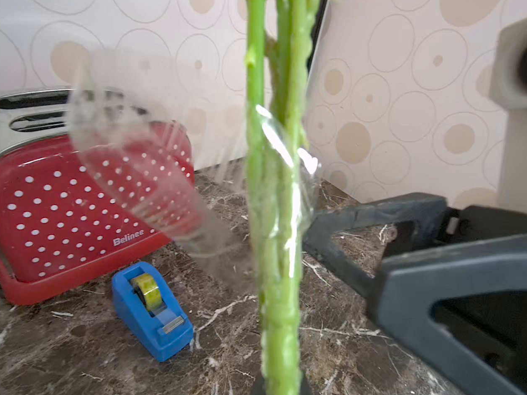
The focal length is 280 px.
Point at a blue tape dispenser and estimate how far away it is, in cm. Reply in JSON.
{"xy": [146, 305], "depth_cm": 34.8}
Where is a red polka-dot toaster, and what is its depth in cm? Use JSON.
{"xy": [54, 232], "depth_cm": 32.6}
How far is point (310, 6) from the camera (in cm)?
7.3
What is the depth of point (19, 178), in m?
0.277
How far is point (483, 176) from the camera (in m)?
0.600
